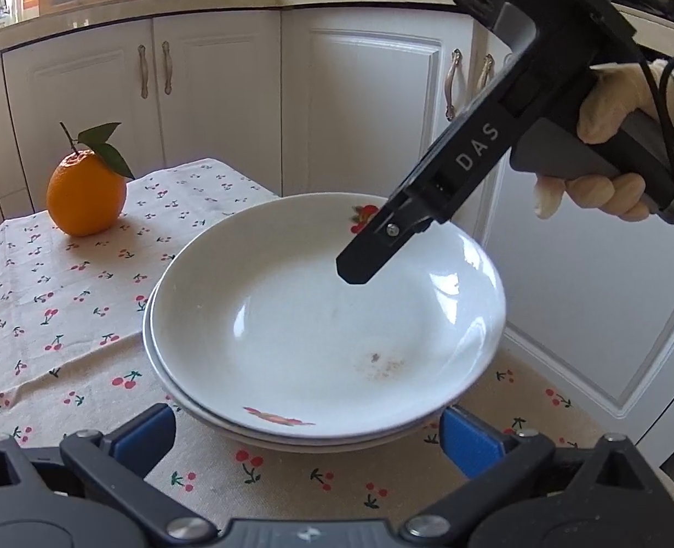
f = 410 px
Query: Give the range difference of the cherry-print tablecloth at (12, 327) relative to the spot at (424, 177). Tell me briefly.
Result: 0.080 m more distance.
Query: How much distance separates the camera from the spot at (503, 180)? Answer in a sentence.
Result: The spot at (503, 180) sits about 0.716 m away.
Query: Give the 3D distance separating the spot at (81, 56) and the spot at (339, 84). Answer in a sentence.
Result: The distance is about 0.642 m.
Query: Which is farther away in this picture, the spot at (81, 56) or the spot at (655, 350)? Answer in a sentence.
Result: The spot at (81, 56) sits farther back.
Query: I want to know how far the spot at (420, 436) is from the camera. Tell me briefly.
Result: 0.190 m or so.
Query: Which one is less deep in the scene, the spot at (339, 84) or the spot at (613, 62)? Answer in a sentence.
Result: That would be the spot at (613, 62).
